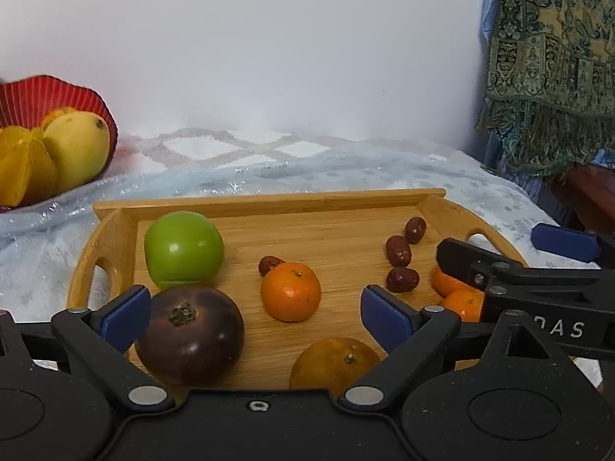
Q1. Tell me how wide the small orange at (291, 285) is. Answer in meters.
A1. The width of the small orange at (291, 285) is 0.041m.

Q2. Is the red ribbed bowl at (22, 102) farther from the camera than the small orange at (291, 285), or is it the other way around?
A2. Comparing how far the red ribbed bowl at (22, 102) and the small orange at (291, 285) are from the camera, the farther is the red ribbed bowl.

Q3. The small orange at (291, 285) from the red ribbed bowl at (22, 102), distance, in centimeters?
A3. Straight-line distance, the small orange at (291, 285) to the red ribbed bowl at (22, 102): 42.1cm.

